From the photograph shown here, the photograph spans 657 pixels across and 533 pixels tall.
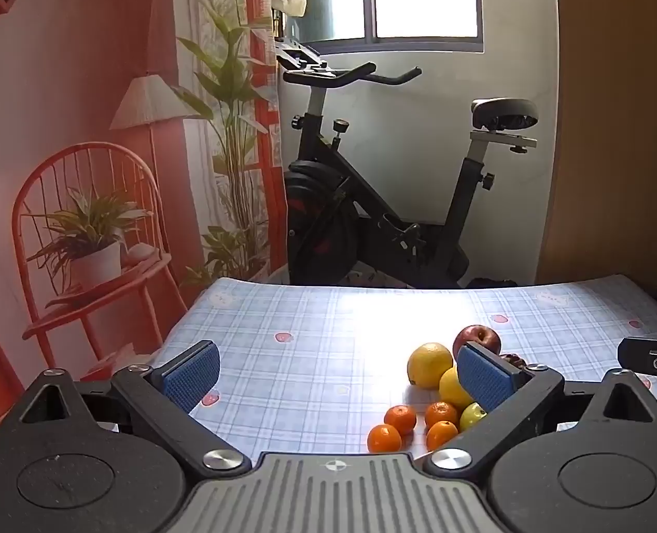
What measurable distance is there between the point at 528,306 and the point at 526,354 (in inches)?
5.47

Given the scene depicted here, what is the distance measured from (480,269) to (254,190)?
3.139 ft

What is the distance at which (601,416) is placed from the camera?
6.5 centimetres

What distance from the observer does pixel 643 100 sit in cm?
52.1

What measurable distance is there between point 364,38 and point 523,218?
1.001 m

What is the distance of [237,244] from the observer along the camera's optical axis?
3.940ft

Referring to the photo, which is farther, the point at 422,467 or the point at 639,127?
the point at 639,127

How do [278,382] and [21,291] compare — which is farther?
[21,291]

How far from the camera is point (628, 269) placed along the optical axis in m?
0.672

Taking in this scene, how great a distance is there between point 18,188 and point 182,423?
0.816 metres

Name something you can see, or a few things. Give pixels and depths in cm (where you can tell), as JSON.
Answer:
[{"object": "lemon", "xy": [450, 387]}, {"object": "exercise bike", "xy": [362, 195], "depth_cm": 131.0}]

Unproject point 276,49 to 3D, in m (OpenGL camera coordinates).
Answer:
(-0.179, 0.730, -1.161)

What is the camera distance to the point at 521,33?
1.060 metres

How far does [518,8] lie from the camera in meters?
1.026

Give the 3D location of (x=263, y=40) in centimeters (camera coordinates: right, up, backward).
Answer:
(-21.0, 71.0, -106.3)

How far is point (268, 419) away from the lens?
0.447 metres

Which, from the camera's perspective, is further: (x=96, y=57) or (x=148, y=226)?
(x=148, y=226)

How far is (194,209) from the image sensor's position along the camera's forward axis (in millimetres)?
1038
